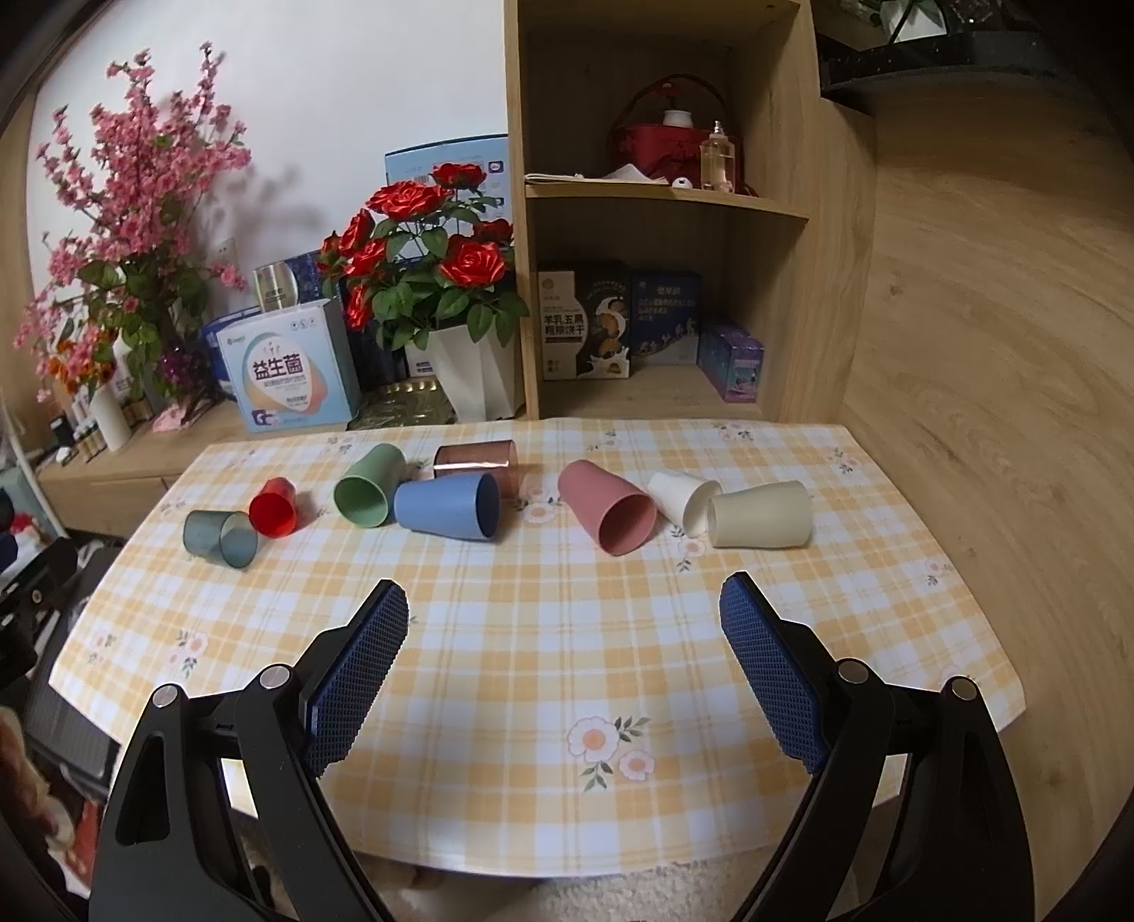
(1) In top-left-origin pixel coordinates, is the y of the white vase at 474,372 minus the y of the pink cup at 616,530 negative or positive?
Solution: negative
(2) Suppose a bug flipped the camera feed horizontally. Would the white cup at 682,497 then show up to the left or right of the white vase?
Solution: left
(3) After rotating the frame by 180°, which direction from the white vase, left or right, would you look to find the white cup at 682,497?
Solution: left
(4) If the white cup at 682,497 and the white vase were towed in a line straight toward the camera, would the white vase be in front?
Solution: no
